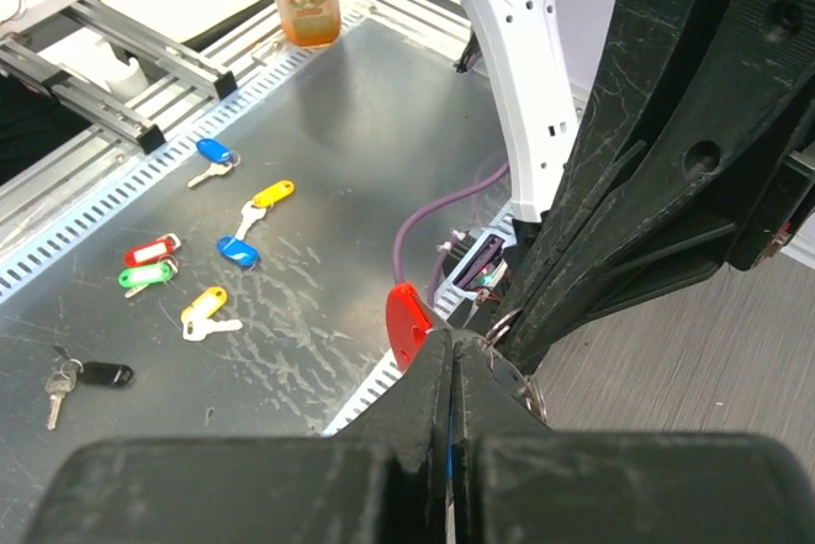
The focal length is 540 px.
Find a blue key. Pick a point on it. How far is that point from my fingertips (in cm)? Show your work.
Where the fingertips would meet: at (452, 349), depth: about 14.9 cm
Blue key: at (239, 252), depth: about 54.8 cm
Forward = object depth - fingertip depth = 54.8 - 14.9 = 39.9 cm
Right of the fingertips: about -22.7 cm
Down from the fingertips: about -5.1 cm
Distance = sqrt(forward^2 + right^2 + down^2) = sqrt(39.9^2 + (-22.7)^2 + (-5.1)^2) = 46.2 cm
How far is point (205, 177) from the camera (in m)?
0.602
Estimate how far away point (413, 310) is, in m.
0.207
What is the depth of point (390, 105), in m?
0.682
